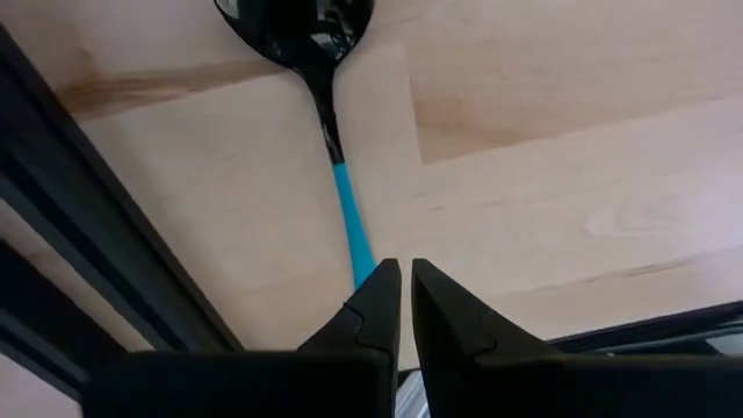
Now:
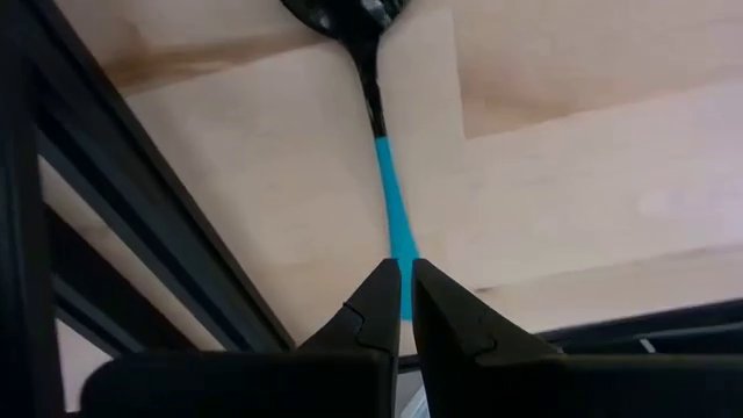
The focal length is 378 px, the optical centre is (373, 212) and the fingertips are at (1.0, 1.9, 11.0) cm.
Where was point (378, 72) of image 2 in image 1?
[334, 101]
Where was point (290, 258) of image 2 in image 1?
[253, 281]
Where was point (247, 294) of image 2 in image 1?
[210, 321]
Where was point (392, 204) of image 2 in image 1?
[352, 228]
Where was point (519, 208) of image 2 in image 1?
[475, 229]
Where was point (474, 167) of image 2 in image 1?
[431, 191]
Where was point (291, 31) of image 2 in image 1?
[248, 61]
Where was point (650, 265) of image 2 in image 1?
[599, 283]
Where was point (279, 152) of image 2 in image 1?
[239, 178]
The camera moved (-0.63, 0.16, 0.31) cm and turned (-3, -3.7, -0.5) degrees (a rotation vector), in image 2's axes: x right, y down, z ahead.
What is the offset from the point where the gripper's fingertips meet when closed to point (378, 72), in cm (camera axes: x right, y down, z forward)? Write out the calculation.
Match in image 1: (334, 101)
Lens distortion: small
Corrected for the turn = (334, 101) rotated by (3, 3.7, 0.5) degrees = (359, 79)
Parallax in x = 359 - 378 = -19 px
Pixels from centre = 359 - 373 = -14 px
Depth = (focal length × move right - pixels from centre × move ahead) / parallax = (378 × (-0.63) - (-14) × 0.31) / (-19) = (-238.14 - (-4.34)) / (-19) = -233.8 / (-19) = 12.3 cm
Right of the camera = (x - centre x) × depth / focal length = (378 - 373) × 12.3 / 378 = 0.2 cm
Down from the camera = (y - centre y) × depth / focal length = (72 - 212) × 12.3 / 378 = -4.6 cm
Offset = (right, down, depth) - fingertips = (0.2, -4.6, 12.3) - (1.0, 1.9, 11.0) = (-0.8, -6.5, 1.3) cm
Would the fingertips close on that exact spot? no
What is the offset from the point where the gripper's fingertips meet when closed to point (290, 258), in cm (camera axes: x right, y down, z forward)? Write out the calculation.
Match in image 1: (253, 281)
Lens distortion: small, but there's too little parallax to triangulate reliably
Estimated depth ≈ 18.6 cm
Right of the camera = (x - centre x) × depth / focal length = (290 - 373) × 18.6 / 378 = -4.1 cm
Down from the camera = (y - centre y) × depth / focal length = (258 - 212) × 18.6 / 378 = 2.3 cm
Offset = (right, down, depth) - fingertips = (-4.1, 2.3, 18.6) - (1.0, 1.9, 11.0) = (-5.1, 0.4, 7.6) cm
Would the fingertips close on that exact spot? no
